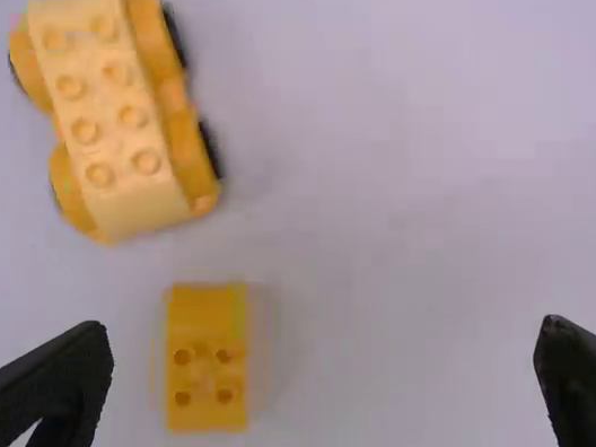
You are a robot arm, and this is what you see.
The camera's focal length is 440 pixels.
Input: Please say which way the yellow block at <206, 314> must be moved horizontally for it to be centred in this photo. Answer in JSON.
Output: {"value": "right"}
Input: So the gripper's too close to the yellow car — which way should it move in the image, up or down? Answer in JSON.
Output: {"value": "down"}
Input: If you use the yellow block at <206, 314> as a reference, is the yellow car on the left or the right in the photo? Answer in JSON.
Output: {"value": "left"}
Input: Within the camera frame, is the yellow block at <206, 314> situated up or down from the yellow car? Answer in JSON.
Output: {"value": "down"}
